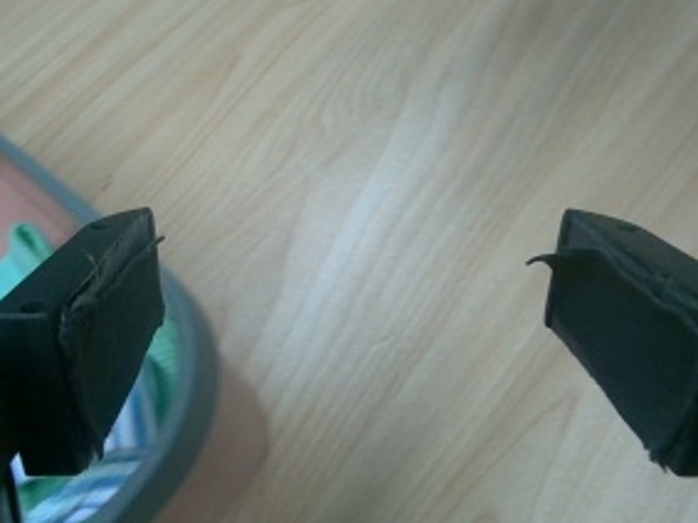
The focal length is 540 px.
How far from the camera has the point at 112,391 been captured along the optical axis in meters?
0.082

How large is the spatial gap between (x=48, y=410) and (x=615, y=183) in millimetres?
223

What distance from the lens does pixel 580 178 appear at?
23.0 centimetres

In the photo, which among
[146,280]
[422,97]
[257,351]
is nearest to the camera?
[146,280]

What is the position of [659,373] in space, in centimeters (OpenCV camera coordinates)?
(4.4, 1.6, 7.9)

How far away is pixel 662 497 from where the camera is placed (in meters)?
0.175

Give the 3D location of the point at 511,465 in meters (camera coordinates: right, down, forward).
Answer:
(0.054, 0.068, 0.185)

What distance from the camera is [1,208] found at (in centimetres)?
26.6

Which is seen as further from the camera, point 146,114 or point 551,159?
point 146,114

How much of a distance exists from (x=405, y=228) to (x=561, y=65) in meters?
0.114

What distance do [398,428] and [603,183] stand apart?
0.430ft

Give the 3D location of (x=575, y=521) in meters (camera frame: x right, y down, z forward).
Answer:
(0.071, 0.082, 0.175)

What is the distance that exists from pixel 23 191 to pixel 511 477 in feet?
0.857

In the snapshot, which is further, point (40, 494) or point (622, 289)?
point (40, 494)

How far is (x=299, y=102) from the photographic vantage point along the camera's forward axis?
27.4 cm

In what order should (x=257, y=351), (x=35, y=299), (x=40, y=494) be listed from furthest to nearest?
(x=257, y=351) > (x=40, y=494) > (x=35, y=299)

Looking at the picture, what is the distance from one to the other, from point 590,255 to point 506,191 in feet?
0.468

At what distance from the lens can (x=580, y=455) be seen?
18.3cm

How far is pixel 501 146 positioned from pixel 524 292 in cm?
7.1

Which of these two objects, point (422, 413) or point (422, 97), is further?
point (422, 97)

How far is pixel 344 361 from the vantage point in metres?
0.208

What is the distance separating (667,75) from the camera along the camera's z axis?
0.247 m

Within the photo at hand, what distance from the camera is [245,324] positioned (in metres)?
0.222
